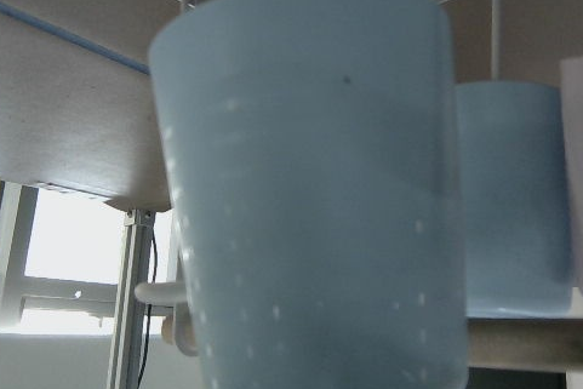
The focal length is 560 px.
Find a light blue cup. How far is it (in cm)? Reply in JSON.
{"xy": [304, 91], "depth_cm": 12.2}
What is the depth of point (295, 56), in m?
0.123
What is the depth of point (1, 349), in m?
1.721
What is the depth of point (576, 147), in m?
0.181
